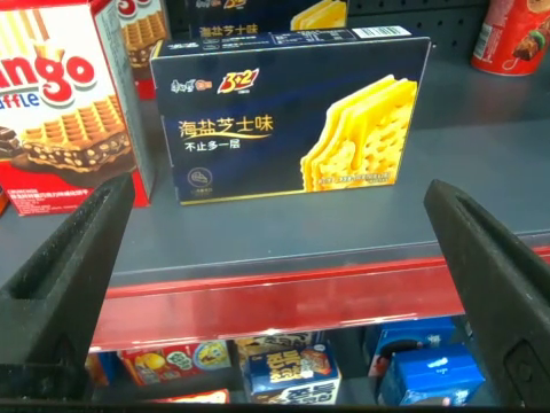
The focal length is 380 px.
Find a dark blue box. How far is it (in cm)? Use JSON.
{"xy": [291, 109], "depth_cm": 21.7}
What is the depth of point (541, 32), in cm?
35.5
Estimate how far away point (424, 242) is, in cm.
21.6
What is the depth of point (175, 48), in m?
0.205
